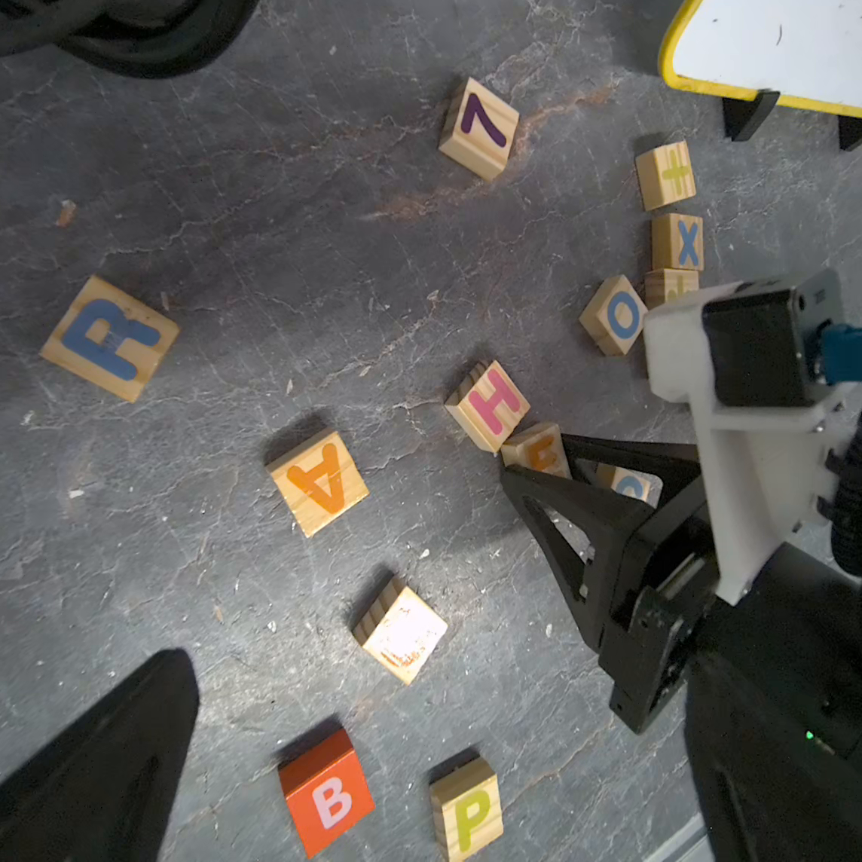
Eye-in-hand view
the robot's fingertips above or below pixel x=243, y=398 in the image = below
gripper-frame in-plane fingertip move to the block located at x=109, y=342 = left by 10.7 cm / up by 2.8 cm
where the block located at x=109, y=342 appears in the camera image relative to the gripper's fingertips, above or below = above
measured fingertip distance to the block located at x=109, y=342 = 14.5 cm
